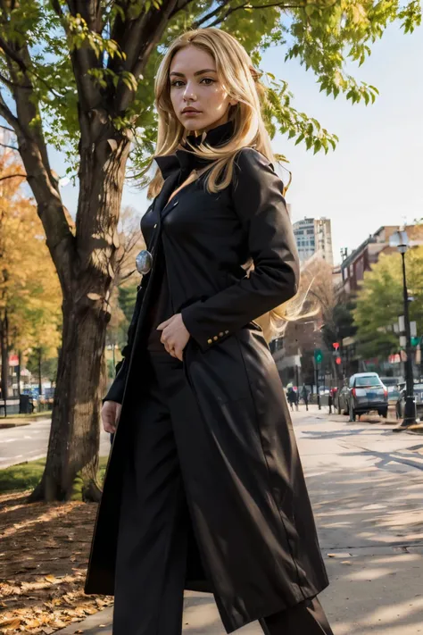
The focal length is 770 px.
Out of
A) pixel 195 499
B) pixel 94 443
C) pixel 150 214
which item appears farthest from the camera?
pixel 94 443

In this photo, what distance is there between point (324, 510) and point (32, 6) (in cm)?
523

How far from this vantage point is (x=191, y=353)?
2086 mm

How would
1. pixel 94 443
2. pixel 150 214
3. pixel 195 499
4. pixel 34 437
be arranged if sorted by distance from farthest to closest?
pixel 34 437, pixel 94 443, pixel 150 214, pixel 195 499

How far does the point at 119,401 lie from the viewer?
7.63 ft

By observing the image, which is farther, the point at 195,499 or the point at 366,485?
the point at 366,485

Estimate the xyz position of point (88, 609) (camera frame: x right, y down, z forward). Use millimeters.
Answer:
(-621, 1476, 3871)

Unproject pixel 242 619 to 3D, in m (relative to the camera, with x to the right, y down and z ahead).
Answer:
(0.08, 0.77, 1.95)

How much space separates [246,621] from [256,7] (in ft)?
26.0

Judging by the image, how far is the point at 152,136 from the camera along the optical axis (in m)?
9.45

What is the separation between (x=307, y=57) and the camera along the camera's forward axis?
9.43 m

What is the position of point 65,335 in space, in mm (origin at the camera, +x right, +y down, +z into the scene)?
(-1451, 177, 7609)

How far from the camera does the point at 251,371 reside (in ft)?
6.75

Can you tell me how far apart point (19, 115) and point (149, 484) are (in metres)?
7.09

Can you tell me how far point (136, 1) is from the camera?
7.53 meters

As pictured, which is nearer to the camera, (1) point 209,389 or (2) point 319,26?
(1) point 209,389

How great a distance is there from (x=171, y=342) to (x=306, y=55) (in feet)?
26.9

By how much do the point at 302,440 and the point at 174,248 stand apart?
14.3 m

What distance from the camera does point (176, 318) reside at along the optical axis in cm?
208

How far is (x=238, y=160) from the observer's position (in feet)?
7.16

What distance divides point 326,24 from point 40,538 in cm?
612

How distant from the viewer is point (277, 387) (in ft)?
6.88

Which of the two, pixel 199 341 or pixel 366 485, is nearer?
pixel 199 341
